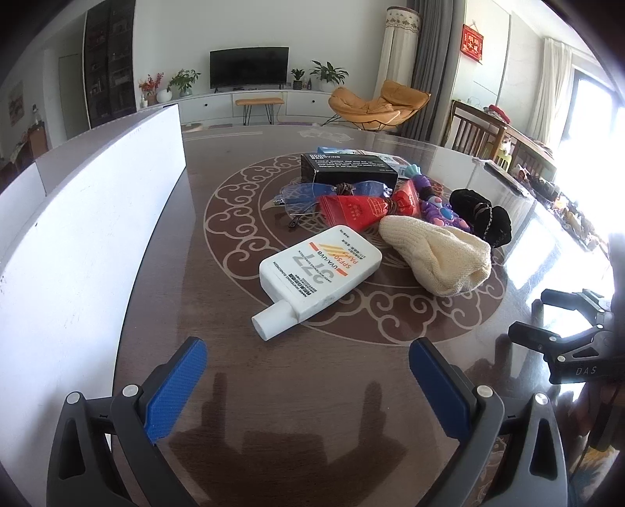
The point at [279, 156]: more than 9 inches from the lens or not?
yes

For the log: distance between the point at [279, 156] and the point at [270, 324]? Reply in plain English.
Estimated: 11.5 inches.

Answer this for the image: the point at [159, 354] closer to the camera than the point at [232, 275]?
yes

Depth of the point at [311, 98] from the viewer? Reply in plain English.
About 85.9 inches from the camera.

